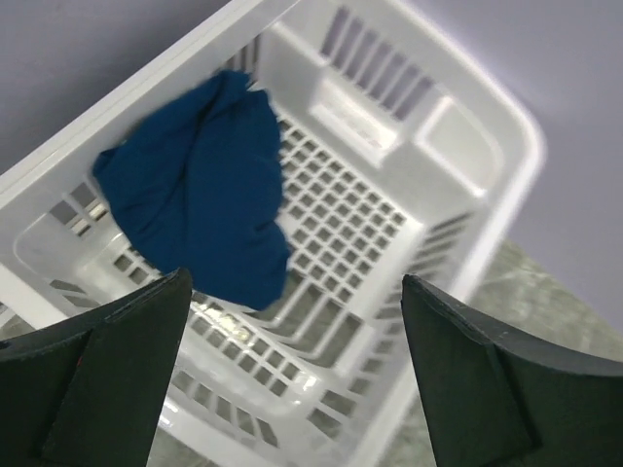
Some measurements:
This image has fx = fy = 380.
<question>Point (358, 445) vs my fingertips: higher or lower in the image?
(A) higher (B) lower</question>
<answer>(B) lower</answer>
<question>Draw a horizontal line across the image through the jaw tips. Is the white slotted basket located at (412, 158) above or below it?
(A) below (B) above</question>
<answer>(B) above</answer>
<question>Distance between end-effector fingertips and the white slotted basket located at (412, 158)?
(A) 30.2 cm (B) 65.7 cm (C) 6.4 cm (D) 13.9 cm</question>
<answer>(A) 30.2 cm</answer>
